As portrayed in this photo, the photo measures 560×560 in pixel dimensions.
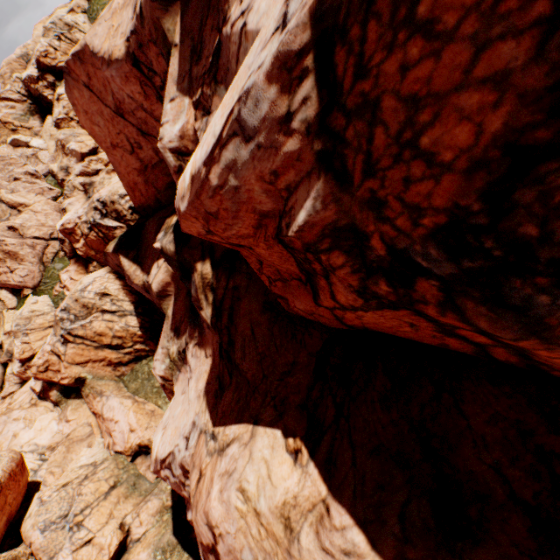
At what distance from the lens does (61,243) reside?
34.3 meters

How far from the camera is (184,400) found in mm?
16453

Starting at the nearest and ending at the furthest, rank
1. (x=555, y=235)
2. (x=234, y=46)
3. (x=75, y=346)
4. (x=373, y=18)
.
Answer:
(x=555, y=235) → (x=373, y=18) → (x=234, y=46) → (x=75, y=346)

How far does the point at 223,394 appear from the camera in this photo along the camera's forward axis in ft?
41.2

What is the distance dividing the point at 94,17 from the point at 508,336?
6968 cm

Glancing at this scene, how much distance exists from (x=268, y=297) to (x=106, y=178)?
35.4 metres

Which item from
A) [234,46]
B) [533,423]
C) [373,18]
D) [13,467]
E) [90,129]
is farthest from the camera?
[90,129]

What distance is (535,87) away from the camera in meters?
2.46

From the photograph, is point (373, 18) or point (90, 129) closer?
point (373, 18)

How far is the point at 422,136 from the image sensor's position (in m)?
3.41

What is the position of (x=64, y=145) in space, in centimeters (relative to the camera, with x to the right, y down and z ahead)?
(-3004, -1871, 3900)

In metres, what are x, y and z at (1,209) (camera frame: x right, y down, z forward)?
(-34.65, -8.76, 34.81)

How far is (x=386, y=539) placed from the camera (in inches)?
245

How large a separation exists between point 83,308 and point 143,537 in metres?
19.9

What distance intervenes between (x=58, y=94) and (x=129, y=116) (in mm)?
35203

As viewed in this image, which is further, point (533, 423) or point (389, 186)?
point (533, 423)

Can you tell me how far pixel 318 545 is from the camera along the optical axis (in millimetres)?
6652

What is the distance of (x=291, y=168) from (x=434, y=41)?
2844 millimetres

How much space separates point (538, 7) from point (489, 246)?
2222mm

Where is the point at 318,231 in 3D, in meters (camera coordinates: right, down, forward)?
(0.74, -0.94, 5.41)

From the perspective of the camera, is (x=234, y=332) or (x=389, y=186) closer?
(x=389, y=186)

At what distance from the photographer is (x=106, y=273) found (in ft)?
97.8

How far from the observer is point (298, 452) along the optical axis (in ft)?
27.0
